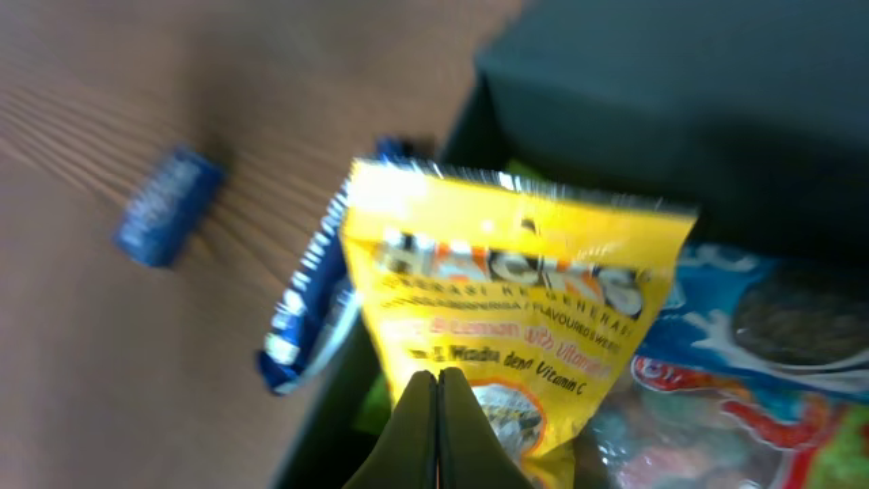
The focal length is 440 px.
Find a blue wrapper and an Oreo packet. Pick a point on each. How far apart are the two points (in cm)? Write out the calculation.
Blue wrapper: pixel (167, 205), depth: about 27.5 cm
Oreo packet: pixel (765, 317), depth: about 14.4 cm
Offset in the image plane: about 28.0 cm
Depth offset = 27.5 - 14.4 = 13.1 cm
Total distance = sqrt(offset in the image plane^2 + depth offset^2) = sqrt(28.0^2 + 13.1^2) = 30.9 cm
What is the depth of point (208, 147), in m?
0.31
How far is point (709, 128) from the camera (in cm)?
14.0
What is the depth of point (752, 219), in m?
0.17
